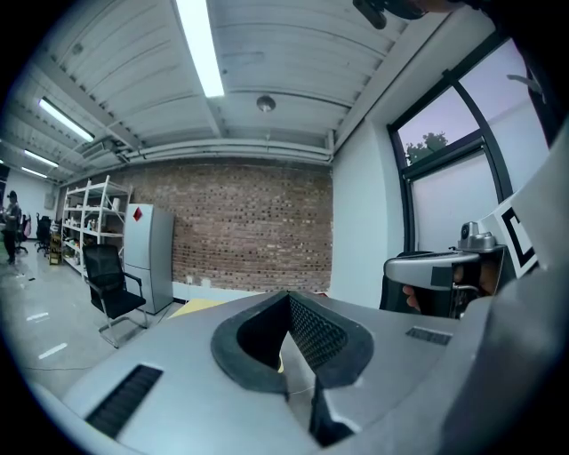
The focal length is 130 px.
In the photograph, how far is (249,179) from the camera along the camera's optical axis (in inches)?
78.11

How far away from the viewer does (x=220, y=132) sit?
1574 millimetres

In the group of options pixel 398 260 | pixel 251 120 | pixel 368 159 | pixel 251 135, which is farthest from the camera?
pixel 251 135

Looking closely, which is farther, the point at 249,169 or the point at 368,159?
the point at 249,169

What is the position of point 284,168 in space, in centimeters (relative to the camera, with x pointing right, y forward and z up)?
(-3.5, 207.4, 93.1)

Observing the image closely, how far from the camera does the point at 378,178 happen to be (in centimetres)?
111.9

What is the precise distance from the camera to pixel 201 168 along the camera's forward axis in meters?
1.888

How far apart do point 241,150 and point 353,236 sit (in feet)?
6.305

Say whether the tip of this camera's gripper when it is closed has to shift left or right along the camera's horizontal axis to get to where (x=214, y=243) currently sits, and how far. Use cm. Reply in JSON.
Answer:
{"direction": "left", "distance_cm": 106.7}

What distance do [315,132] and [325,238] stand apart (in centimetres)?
167.4

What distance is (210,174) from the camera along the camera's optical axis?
1902mm

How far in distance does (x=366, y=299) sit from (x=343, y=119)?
88.32 inches

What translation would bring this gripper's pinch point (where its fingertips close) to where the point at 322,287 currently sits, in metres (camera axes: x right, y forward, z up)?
(0.567, 1.875, -0.937)

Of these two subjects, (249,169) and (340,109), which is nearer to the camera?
(340,109)

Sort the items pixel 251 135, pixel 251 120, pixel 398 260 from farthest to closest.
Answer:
pixel 251 135
pixel 251 120
pixel 398 260

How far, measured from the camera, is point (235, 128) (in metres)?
1.720

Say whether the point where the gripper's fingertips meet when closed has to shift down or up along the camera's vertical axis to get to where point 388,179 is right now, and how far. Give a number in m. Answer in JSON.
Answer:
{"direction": "up", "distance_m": 0.486}

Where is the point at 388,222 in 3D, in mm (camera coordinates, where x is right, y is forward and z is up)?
(901, 1008, 26)

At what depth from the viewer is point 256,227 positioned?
1.944 metres

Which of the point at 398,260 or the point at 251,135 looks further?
the point at 251,135

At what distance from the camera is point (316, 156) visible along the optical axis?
1.842 m

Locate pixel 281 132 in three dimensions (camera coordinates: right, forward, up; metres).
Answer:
(-0.075, 1.850, 1.454)

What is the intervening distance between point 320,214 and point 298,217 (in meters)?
0.365

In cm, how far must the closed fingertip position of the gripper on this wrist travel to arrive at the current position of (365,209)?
149.8

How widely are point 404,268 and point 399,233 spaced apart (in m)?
1.283

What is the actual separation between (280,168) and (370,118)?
1.433 metres

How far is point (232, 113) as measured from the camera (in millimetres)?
1422
